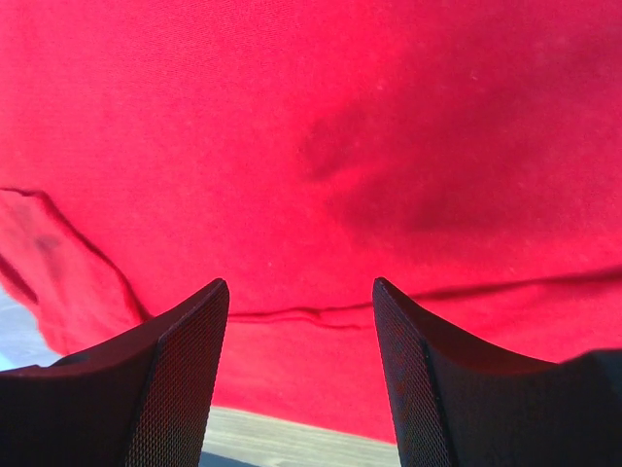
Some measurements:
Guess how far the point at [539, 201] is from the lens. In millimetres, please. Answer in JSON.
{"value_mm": 134}
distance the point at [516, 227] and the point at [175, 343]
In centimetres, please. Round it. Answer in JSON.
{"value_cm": 12}
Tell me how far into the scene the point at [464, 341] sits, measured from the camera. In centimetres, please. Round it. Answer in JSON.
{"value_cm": 8}
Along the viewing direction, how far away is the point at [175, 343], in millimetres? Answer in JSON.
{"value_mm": 92}
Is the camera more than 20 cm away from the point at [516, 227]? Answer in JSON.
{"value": false}
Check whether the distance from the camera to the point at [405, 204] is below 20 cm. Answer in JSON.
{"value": true}
